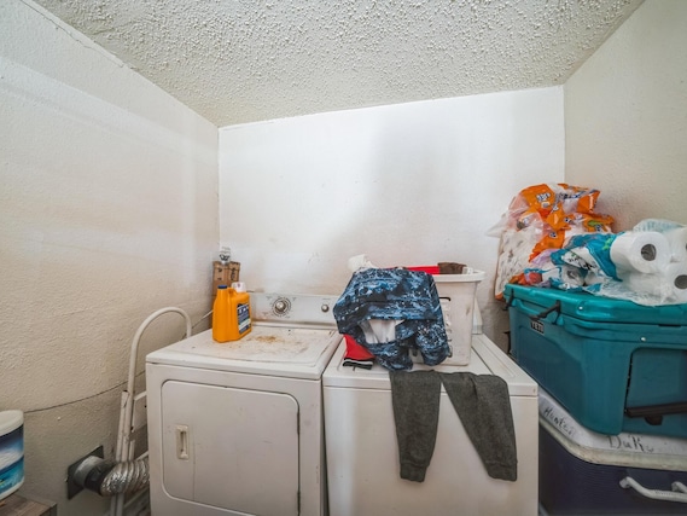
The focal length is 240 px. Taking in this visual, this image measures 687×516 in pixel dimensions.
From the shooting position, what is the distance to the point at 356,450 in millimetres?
818

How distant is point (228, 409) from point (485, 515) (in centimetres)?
93

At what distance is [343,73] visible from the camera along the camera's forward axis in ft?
4.19

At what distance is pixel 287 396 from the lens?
0.84m

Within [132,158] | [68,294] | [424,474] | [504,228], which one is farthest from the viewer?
[504,228]

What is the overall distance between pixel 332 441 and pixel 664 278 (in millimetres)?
1135

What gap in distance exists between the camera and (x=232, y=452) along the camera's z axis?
86 centimetres

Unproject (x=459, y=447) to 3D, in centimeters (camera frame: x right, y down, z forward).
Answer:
(37, 61, 79)

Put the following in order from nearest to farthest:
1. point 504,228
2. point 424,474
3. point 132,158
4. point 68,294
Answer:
point 424,474 → point 68,294 → point 132,158 → point 504,228

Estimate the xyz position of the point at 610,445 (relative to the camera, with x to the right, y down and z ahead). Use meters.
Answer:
(0.86, 0.60, 0.81)

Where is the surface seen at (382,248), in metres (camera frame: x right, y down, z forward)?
(0.25, -0.07, 1.58)

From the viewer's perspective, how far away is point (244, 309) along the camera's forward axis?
1.25 m

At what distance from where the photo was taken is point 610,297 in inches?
32.0

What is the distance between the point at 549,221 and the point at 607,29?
85 cm

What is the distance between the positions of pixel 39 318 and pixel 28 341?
0.27ft

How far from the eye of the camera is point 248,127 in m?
1.72

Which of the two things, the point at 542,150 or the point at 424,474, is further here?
the point at 542,150

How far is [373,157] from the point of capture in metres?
1.58

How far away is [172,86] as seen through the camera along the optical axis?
4.33 ft

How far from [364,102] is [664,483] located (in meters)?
2.05

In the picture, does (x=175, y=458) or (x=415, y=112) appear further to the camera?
(x=415, y=112)

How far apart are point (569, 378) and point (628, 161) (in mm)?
970
